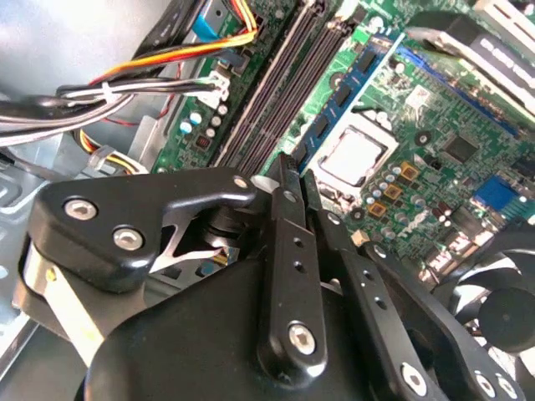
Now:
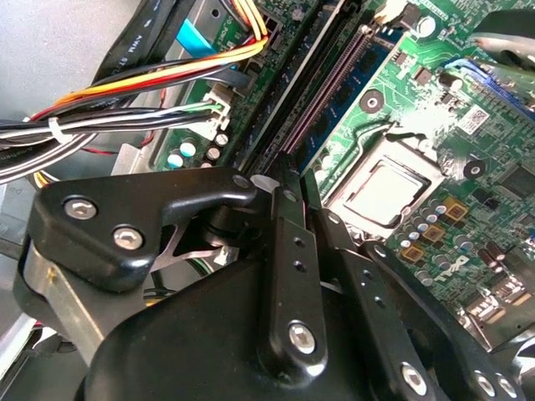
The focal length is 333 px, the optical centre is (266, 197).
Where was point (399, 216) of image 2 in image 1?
[364, 177]
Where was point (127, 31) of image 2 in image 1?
[161, 21]
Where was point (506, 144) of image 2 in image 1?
[446, 118]
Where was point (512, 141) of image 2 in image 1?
[449, 115]
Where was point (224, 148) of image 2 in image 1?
[224, 118]
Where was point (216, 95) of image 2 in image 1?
[218, 73]
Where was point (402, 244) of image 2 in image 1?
[368, 201]
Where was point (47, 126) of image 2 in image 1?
[100, 88]
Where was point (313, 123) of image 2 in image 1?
[293, 99]
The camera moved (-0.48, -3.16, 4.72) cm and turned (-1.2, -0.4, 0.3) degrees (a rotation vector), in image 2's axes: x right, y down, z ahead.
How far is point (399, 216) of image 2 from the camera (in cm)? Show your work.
In image 1: (364, 177)
Lens distortion: small
Corrected for the turn = (364, 177) rotated by (1.2, 0.4, -0.3) degrees = (367, 169)
Disparity in y = 169 - 216 = -47 px
Pixels from centre = 169 - 197 = -28 px
Depth = (focal length × move down - pixels from centre × move ahead) / disparity = (333 × (-3.16) - (-28) × 4.72) / (-47) = (-1052.28 - (-132.16)) / (-47) = -920.12 / (-47) = 19.6 cm
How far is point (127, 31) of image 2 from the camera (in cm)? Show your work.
In image 1: (161, 21)
Lens distortion: small
Corrected for the turn = (161, 21) rotated by (1.2, 0.4, -0.3) degrees = (161, 13)
Disparity in x = 161 - 127 = 34 px
Pixels from centre = 161 - 266 = -105 px
Depth = (focal length × move right - pixels from centre × move ahead) / disparity = (333 × (-0.48) - (-105) × 4.72) / 34 = (-159.84 - (-495.6)) / 34 = 335.76 / 34 = 9.9 cm
